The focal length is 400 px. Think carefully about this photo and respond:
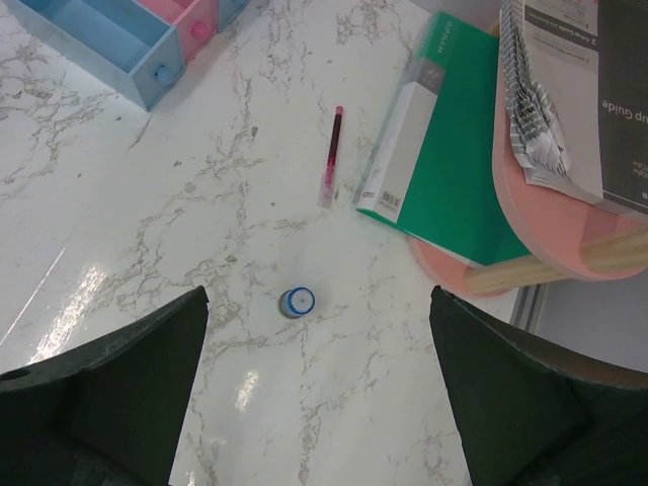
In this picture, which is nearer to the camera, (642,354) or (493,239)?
(642,354)

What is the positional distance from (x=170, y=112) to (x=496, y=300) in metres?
0.47

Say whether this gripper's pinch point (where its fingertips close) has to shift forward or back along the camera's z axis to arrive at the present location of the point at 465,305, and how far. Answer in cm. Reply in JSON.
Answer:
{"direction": "back", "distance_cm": 2.7}

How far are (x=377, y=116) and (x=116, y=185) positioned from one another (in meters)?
0.34

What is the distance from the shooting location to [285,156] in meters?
0.49

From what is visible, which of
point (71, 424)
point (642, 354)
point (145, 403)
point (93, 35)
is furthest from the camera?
point (93, 35)

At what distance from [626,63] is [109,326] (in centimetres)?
57.0

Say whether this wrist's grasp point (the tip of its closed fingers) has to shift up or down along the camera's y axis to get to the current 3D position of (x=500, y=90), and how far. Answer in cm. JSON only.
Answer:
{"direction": "up", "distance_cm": 15.7}

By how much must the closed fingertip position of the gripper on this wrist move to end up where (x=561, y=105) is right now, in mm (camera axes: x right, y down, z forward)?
(205, -138, 183)

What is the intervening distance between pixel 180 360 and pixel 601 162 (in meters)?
0.37

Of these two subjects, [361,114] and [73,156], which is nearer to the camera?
[73,156]

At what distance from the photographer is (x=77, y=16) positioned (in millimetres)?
462

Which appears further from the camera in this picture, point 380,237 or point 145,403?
point 380,237

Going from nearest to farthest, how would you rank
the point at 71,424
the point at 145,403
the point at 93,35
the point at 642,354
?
the point at 71,424 < the point at 145,403 < the point at 642,354 < the point at 93,35

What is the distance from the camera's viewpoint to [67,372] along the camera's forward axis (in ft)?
0.25

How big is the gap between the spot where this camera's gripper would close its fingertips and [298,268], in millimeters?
316

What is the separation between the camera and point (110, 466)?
0.08 m

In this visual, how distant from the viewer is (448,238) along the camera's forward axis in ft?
1.57

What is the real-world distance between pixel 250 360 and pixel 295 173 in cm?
22.6

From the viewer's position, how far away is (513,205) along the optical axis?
12.51 inches

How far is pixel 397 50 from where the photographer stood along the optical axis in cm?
56.8

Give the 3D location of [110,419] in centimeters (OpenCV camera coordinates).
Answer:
(-4.5, 3.7, 8.3)

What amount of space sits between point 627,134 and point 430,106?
0.22m

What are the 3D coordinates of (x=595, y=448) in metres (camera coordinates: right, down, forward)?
(0.042, 0.032, 0.060)

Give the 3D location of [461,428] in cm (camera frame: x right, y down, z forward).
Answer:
(4.1, 5.5, 11.6)

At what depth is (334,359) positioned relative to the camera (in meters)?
0.45

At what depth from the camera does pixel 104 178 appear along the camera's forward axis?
43.4 centimetres
